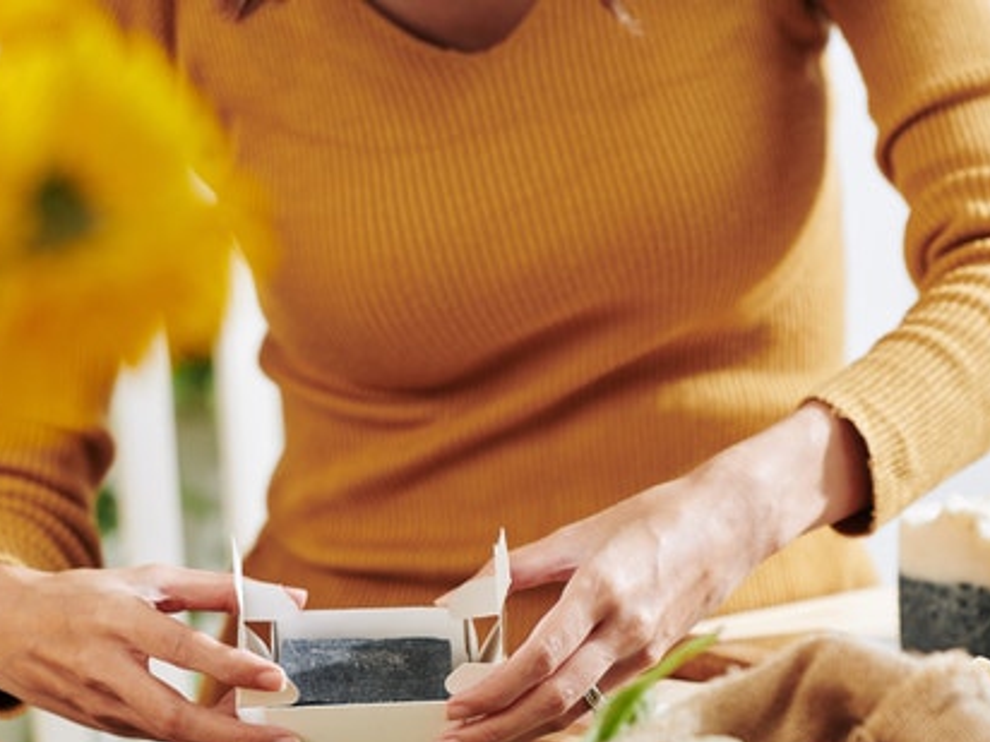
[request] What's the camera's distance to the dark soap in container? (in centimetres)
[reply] 152 cm
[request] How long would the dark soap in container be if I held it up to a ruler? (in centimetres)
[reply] 8 cm
